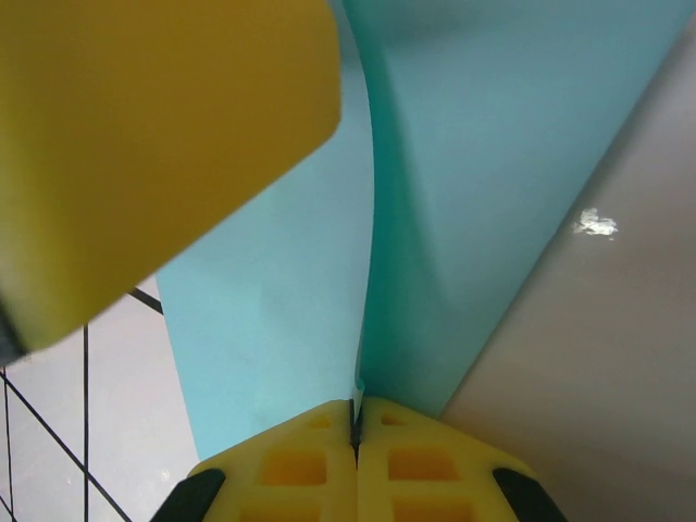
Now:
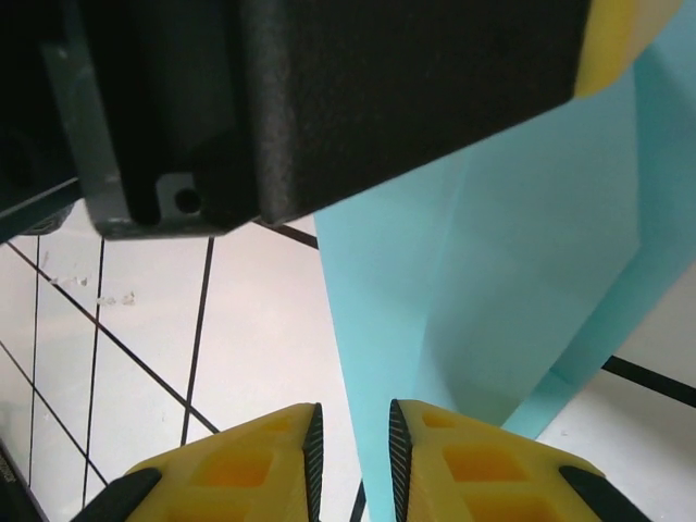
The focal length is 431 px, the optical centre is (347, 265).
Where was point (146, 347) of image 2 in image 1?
[46, 407]
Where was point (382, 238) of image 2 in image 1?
[222, 314]
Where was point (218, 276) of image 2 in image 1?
[95, 340]
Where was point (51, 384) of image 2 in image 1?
out of view
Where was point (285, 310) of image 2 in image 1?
[152, 381]
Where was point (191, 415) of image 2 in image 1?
[90, 482]
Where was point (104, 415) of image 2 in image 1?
[21, 474]
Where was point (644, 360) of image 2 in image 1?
hidden
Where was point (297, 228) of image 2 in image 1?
[152, 296]
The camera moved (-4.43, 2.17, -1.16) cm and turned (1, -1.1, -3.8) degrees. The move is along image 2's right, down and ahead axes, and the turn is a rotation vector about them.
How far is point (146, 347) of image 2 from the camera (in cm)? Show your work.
Match in image 1: (46, 407)
Lens distortion: small
Without the rotation = (46, 407) rotated by (-1, 1.1, 3.8) degrees = (48, 394)
Shift in x = 48 − 146 = -98 px
Pixels from centre = 48 − 347 = -299 px
Depth = (focal length × move right − pixels from centre × move ahead) ÷ shift = (431 × (-4.43) − (-299) × (-1.16)) ÷ (-98) = (-1909.33 − 346.84) ÷ (-98) = -2256.17 ÷ (-98) = 23.0 cm
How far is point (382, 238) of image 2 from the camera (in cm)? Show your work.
Match in image 1: (222, 314)
Lens distortion: small
Without the rotation = (222, 314) rotated by (-1, 1.1, 3.8) degrees = (227, 313)
Shift in x = 227 − 382 = -155 px
Pixels from centre = 227 − 347 = -120 px
Depth = (focal length × move right − pixels from centre × move ahead) ÷ shift = (431 × (-4.43) − (-120) × (-1.16)) ÷ (-155) = (-1909.33 − 139.2) ÷ (-155) = -2048.53 ÷ (-155) = 13.2 cm
